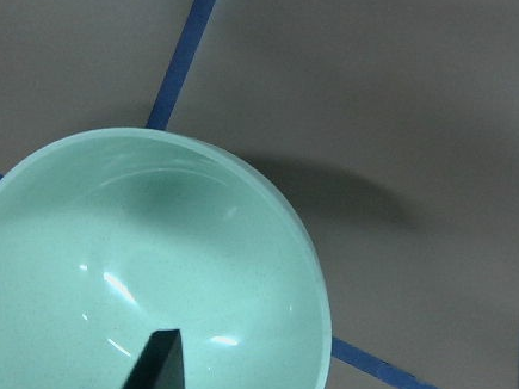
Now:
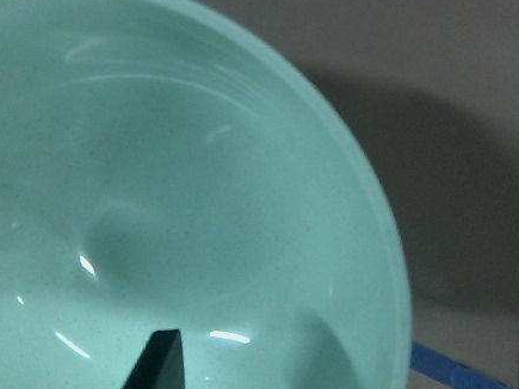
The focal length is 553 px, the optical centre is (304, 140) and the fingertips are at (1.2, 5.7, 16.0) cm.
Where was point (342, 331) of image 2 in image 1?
[300, 339]
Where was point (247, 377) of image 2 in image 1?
[236, 369]
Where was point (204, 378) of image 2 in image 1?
[206, 369]
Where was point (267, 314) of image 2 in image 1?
[249, 325]
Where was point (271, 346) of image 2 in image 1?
[252, 348]
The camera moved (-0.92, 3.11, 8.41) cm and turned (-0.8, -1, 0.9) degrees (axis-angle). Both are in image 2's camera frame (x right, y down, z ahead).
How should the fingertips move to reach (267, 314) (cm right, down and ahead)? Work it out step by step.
Match in image 1: (249, 325)
Lens distortion: small
Without the rotation = (249, 325) rotated by (0.8, 1, -0.9) degrees = (262, 317)
Shift in x = 262 - 267 = -5 px, too small to triangulate
Depth by eye: about 18.2 cm
Right of the camera = (x - centre x) * depth / focal length = (267 - 304) * 18.2 / 553 = -1.2 cm
Down from the camera = (y - centre y) * depth / focal length = (314 - 140) * 18.2 / 553 = 5.7 cm
Offset = (right, down, depth) - fingertips = (-1.2, 5.7, 18.2) - (1.2, 5.7, 16.0) = (-2.4, 0.0, 2.2) cm
Between the fingers? no
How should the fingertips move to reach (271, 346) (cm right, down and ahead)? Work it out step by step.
Match in image 1: (252, 348)
Lens distortion: small
Without the rotation = (252, 348) rotated by (0.8, 1, -0.9) degrees = (265, 340)
Shift in x = 265 - 271 = -6 px, too small to triangulate
Depth by eye: about 18.0 cm
Right of the camera = (x - centre x) * depth / focal length = (271 - 304) * 18.0 / 553 = -1.1 cm
Down from the camera = (y - centre y) * depth / focal length = (346 - 140) * 18.0 / 553 = 6.7 cm
Offset = (right, down, depth) - fingertips = (-1.1, 6.7, 18.0) - (1.2, 5.7, 16.0) = (-2.3, 1.0, 2.0) cm
Between the fingers? no
